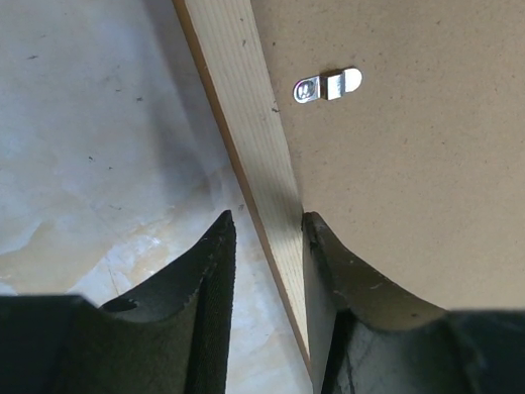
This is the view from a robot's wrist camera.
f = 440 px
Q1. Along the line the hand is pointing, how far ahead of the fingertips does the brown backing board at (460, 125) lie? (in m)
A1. 0.049 meters

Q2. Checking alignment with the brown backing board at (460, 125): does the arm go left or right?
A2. Right

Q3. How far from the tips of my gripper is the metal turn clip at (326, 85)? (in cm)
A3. 5.0 centimeters

